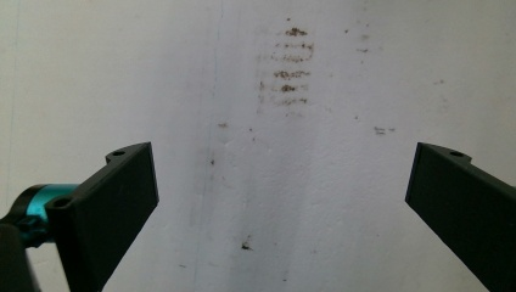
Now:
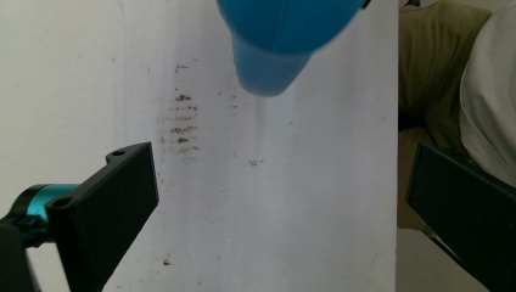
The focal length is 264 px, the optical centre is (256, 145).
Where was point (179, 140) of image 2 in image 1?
[284, 88]
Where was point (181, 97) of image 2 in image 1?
[294, 31]
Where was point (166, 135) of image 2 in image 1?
[267, 80]
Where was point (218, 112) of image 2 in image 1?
[341, 56]
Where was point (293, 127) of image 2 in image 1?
[444, 87]
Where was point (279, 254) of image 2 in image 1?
[398, 260]
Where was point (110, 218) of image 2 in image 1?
on the gripper
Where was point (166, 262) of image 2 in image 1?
[245, 245]
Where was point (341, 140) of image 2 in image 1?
[513, 114]
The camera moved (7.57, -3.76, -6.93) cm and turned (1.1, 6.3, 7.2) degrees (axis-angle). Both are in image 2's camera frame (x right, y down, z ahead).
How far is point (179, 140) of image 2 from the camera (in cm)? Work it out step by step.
In image 1: (284, 88)
Lens distortion: small
Without the rotation = (284, 88) rotated by (-1.1, -6.3, -7.2) degrees = (248, 92)
Disparity in x = 248 - 179 = 69 px
Pixels from centre = 248 - 256 = -8 px
Depth = (focal length * move right - pixels from centre * move ahead) / disparity = (264 * 7.57 - (-8) * (-6.93)) / 69 = (1998.48 - 55.44) / 69 = 1943.04 / 69 = 28.2 cm
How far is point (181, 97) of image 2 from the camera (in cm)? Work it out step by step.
In image 1: (294, 31)
Lens distortion: small
Without the rotation = (294, 31) rotated by (-1.1, -6.3, -7.2) degrees = (251, 36)
Disparity in x = 251 - 181 = 70 px
Pixels from centre = 251 - 256 = -5 px
Depth = (focal length * move right - pixels from centre * move ahead) / disparity = (264 * 7.57 - (-5) * (-6.93)) / 70 = (1998.48 - 34.65) / 70 = 1963.83 / 70 = 28.1 cm
